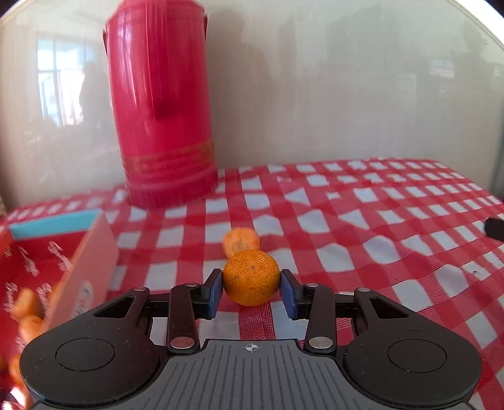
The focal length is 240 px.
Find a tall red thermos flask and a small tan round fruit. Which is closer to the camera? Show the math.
Tall red thermos flask: pixel (154, 40), depth ≈ 19.3 cm
Small tan round fruit: pixel (251, 278), depth ≈ 13.4 cm
Comparison: 13.4 < 19.3
Closer: small tan round fruit
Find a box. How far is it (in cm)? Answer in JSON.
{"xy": [95, 266], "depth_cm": 16.6}
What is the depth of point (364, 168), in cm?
40.5
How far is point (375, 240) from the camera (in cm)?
22.3
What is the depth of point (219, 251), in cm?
22.9
